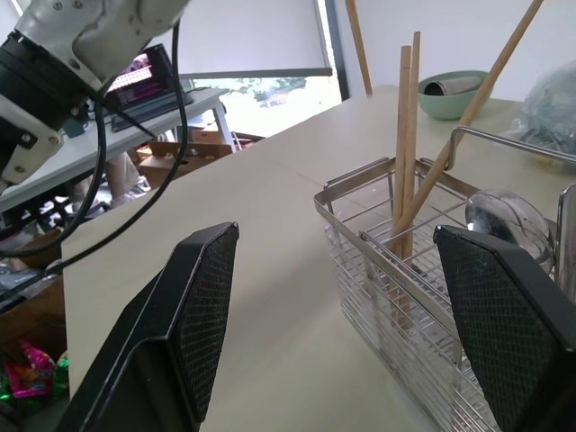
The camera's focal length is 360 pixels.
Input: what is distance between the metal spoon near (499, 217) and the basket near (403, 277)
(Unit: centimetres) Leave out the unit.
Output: 5.6
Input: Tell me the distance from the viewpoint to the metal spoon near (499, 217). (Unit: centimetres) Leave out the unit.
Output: 17.4
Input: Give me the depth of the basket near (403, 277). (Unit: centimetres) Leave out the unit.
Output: 19.3
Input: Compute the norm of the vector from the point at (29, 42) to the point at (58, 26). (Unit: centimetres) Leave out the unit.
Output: 1.9
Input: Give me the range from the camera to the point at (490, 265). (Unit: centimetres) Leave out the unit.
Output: 7.4
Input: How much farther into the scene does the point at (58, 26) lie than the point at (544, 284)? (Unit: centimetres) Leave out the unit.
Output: 14.2
